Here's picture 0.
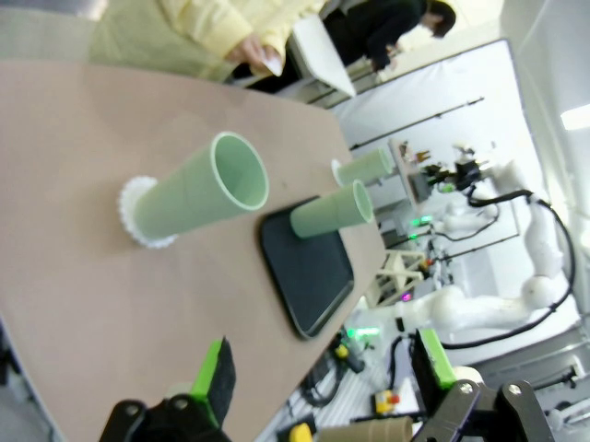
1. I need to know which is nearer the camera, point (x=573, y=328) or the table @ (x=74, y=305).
The table @ (x=74, y=305).
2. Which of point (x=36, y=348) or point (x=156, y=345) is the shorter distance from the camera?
Point (x=36, y=348).
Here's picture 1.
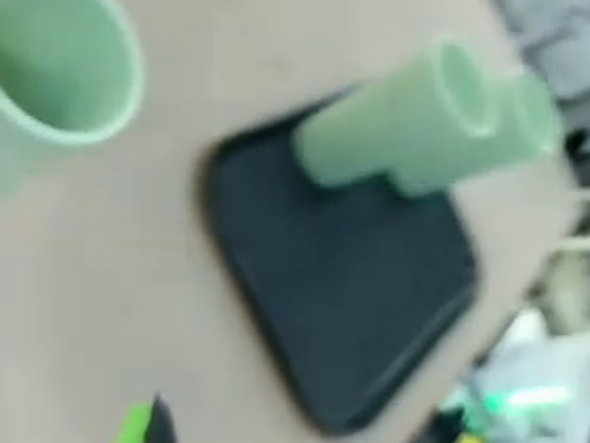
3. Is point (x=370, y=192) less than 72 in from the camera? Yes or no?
Yes.
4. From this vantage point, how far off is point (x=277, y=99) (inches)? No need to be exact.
About 27 in.
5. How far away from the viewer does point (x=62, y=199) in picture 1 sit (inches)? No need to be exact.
About 19 in.
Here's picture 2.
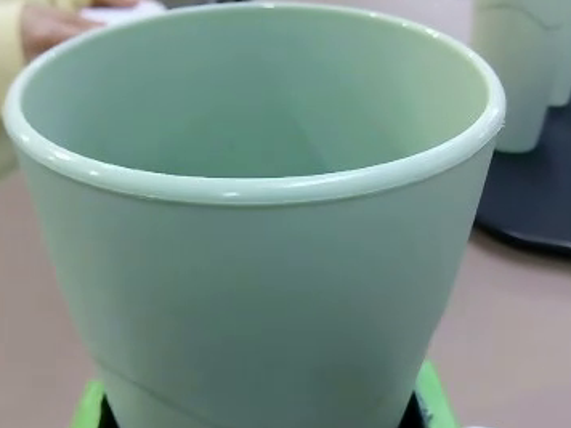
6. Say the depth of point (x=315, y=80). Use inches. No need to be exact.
About 5 in.
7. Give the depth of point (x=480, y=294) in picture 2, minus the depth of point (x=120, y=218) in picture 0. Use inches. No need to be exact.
-3 in.
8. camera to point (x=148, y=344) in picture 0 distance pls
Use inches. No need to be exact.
About 14 in.
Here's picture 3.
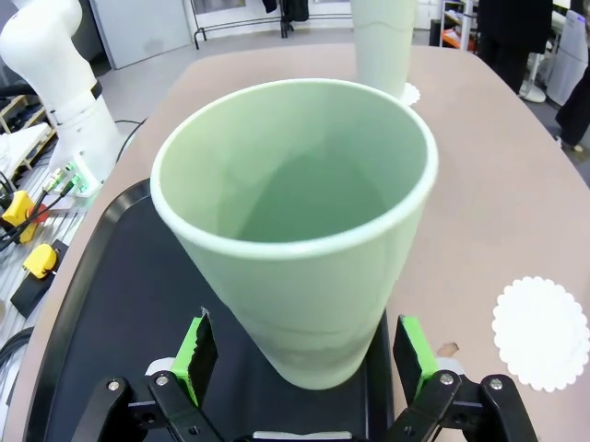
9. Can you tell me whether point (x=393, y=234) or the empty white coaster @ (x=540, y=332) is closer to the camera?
Point (x=393, y=234).
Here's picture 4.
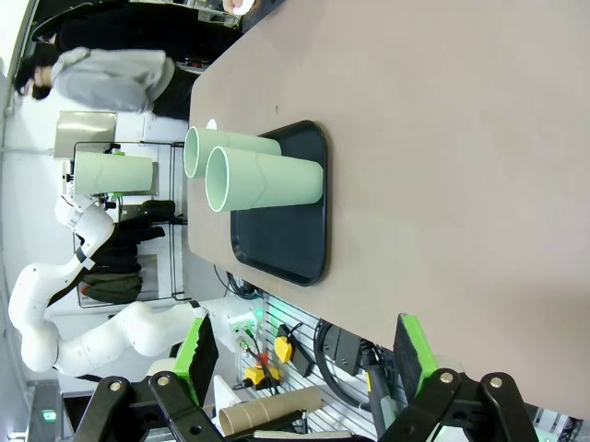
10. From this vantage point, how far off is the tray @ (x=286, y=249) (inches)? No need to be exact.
About 23 in.
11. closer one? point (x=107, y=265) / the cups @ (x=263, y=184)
The cups @ (x=263, y=184).
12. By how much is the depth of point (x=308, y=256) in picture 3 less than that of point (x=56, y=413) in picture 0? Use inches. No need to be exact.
6 in.
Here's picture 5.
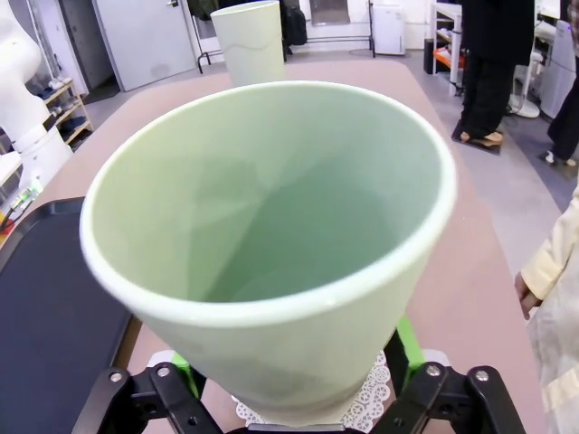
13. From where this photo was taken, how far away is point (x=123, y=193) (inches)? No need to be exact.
About 3 in.
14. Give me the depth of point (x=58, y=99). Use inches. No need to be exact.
About 99 in.
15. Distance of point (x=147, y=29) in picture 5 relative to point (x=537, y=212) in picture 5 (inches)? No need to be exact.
About 167 in.
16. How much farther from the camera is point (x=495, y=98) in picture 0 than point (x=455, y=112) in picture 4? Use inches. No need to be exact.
93 in.
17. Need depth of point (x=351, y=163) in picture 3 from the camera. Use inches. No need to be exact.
About 5 in.
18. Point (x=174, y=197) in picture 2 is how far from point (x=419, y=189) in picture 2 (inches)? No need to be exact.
About 1 in.
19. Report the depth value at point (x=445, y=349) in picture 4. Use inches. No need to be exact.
About 13 in.
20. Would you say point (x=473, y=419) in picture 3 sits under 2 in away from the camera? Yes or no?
No.
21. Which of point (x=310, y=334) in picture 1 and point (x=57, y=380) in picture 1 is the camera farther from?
Point (x=310, y=334) in picture 1.
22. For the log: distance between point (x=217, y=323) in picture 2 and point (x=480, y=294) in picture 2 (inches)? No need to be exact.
About 10 in.
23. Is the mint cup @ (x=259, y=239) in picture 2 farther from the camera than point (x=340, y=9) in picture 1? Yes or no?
No.
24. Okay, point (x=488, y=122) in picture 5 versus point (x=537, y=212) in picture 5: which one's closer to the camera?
Point (x=537, y=212) in picture 5.
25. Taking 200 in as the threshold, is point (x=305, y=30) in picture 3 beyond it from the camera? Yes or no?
No.
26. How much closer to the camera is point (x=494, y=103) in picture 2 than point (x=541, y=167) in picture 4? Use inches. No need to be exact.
6 in.
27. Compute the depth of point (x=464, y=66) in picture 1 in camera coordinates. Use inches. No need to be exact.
About 24 in.
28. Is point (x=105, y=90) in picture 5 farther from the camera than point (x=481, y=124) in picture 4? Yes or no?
Yes.
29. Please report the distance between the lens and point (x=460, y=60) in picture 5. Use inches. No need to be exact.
About 84 in.
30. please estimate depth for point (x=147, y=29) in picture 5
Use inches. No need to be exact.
About 127 in.
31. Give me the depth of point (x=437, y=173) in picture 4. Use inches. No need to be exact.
About 13 in.
